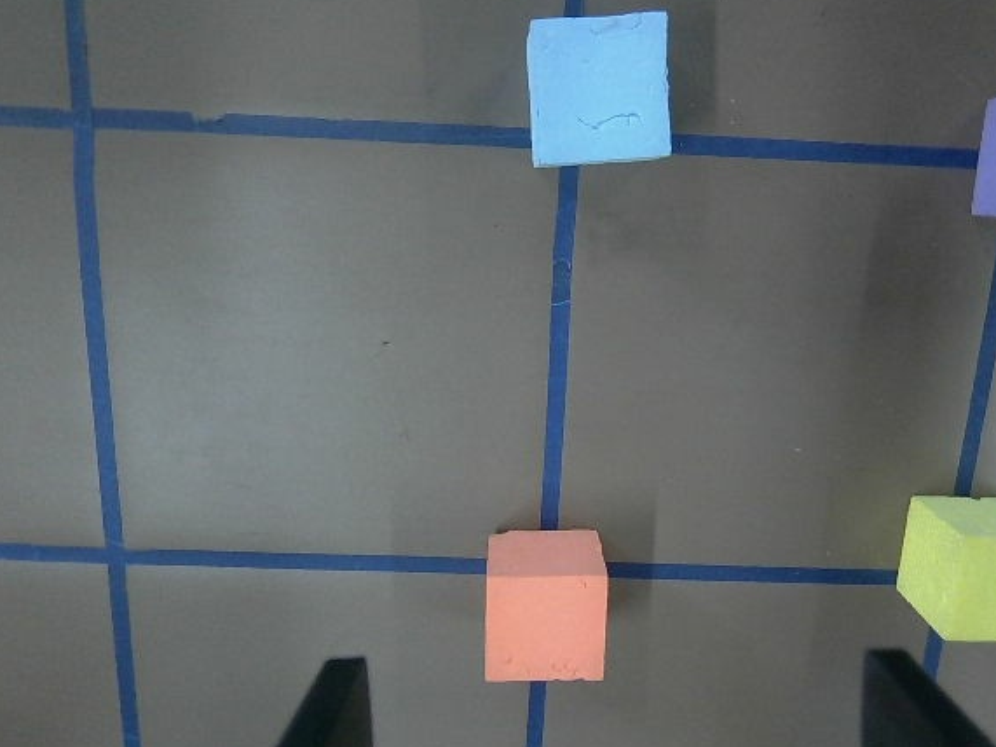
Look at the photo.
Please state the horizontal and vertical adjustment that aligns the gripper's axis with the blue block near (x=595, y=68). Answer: right: 0.007 metres, up: 0.170 metres
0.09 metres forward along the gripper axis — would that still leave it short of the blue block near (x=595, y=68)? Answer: yes
